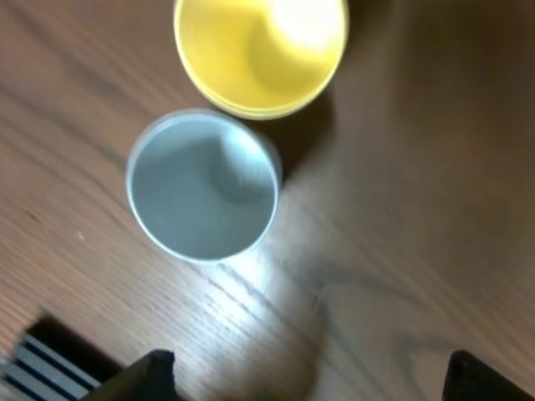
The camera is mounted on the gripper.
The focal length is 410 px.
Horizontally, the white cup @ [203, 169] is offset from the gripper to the left.
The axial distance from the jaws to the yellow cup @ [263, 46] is 22 cm.
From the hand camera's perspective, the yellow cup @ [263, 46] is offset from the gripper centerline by 6 cm up.
